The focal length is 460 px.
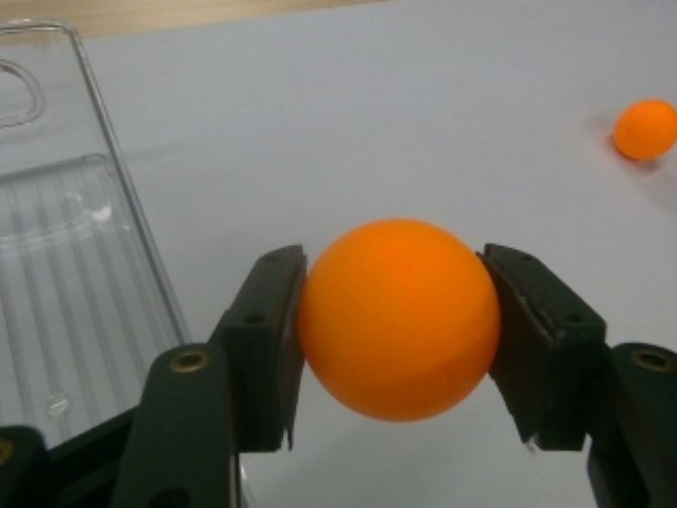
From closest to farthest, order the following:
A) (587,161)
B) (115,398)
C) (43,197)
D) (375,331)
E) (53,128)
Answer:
(375,331)
(115,398)
(43,197)
(53,128)
(587,161)

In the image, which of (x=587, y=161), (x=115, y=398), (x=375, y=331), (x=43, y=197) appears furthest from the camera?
(x=587, y=161)

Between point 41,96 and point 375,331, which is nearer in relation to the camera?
point 375,331

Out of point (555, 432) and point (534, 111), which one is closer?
point (555, 432)

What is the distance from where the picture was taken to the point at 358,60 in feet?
1.070

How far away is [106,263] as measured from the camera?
213mm

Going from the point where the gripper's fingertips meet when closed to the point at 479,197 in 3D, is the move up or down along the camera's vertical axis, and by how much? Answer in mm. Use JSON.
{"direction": "up", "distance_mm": 42}

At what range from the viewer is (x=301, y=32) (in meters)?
0.332

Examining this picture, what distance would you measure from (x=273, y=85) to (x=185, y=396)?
10.59 inches

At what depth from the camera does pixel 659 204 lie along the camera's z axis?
0.302m

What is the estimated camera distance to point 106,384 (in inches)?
7.31

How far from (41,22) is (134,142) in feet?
0.367

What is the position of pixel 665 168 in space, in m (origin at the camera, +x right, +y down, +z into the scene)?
(0.236, -0.062, 0.323)

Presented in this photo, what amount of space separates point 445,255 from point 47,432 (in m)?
0.174

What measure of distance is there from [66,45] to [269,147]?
0.471 ft

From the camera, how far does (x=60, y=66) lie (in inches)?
10.75

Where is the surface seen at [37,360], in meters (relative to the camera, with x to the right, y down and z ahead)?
(-0.121, 0.043, 0.186)

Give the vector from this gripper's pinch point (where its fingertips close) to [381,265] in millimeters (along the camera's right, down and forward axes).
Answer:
(-6, -6, -45)

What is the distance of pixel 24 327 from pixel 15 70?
161mm

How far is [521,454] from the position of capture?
0.650 feet

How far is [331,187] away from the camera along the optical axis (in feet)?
0.854

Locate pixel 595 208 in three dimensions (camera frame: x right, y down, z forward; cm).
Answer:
(16.5, -2.9, 28.8)

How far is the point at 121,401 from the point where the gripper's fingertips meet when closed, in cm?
13.1

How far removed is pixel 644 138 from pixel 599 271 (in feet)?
0.361

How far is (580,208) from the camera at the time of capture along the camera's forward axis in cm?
28.6

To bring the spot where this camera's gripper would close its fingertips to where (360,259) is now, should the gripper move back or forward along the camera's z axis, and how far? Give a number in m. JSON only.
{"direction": "back", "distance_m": 0.042}
